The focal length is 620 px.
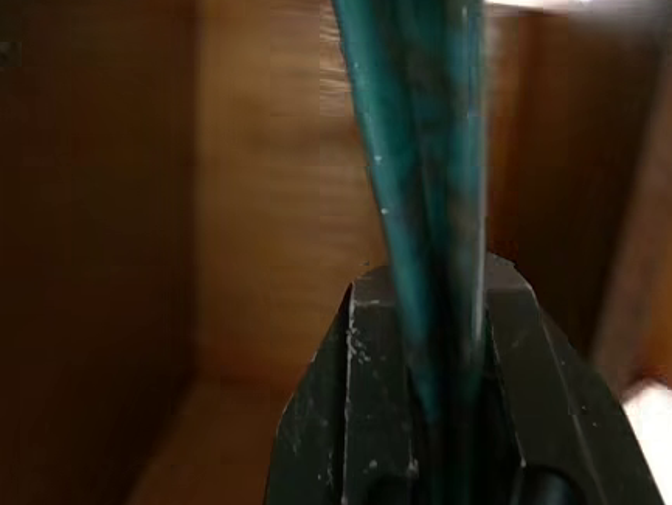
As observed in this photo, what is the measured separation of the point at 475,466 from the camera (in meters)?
0.068

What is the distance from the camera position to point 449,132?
0.060m

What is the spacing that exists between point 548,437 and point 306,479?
0.024 meters

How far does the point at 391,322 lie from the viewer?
0.071 metres

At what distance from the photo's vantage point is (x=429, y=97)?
60 mm

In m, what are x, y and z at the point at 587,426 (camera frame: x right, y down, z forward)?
(0.025, 0.018, 0.061)

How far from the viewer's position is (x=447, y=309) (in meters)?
0.067

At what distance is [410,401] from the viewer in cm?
6.2

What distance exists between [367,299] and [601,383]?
2.8 centimetres

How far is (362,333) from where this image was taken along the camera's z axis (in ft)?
0.230

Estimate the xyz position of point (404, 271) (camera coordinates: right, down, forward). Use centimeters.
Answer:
(0.7, 0.2, 6.5)

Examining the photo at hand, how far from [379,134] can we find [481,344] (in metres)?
0.025

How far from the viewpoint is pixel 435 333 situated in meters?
0.067

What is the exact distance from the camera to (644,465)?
0.060 meters

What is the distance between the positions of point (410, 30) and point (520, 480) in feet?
0.146

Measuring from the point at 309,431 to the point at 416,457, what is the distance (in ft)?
0.037

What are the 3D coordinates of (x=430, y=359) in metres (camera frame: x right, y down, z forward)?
(0.010, 0.012, 0.067)

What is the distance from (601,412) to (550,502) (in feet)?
0.038
